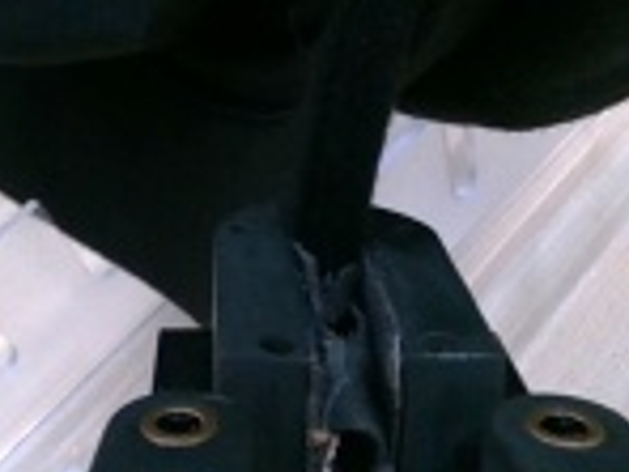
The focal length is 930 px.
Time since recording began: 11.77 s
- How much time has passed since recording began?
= 11.77 s
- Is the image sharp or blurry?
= It is blurry and lacks fine detail.
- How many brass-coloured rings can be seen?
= There are two brass-coloured rings.
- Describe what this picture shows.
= A dark gripper with a worn, ragged groove down its middle is in front of a large black shape and a black strip, with a pale surface behind them.
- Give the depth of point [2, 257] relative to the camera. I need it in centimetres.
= 22.2
